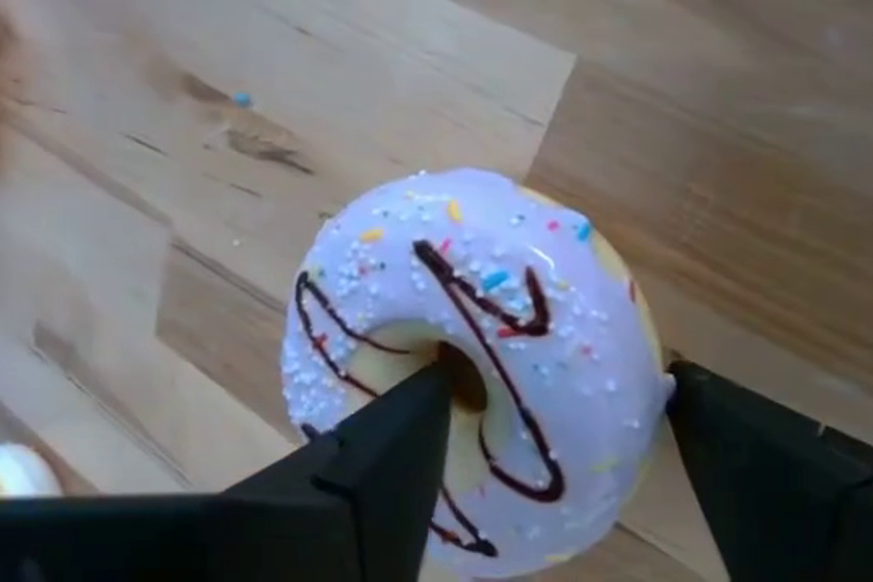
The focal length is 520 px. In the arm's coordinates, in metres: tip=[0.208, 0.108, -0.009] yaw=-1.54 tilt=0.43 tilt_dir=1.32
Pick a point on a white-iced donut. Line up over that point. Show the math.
White-iced donut: pixel (479, 364)
Going straight down, the gripper lands at: (566, 382)
Error right in the picture ≈ -0.008 m
Error up in the picture ≈ 0.011 m
Picture right, in the arm's axes = (cos(yaw), sin(yaw)) = (cos(-1.54), sin(-1.54)) = (0.031, -1.000)
Picture up, in the arm's axes = (-sin(yaw), cos(yaw)) = (1.000, 0.031)
Move = error right × picture right + error up × picture up = -0.008 × (0.031, -1.000) + 0.011 × (1.000, 0.031) = (0.011, 0.008) m
Goal = tip + move = (0.208, 0.108) + (0.011, 0.008) = (0.219, 0.116) m
Distance to move = √(0.011² + 0.008²) = 0.014 m
Lined up before the move (within 0.02 m)? 0.014 < 0.02, so yes
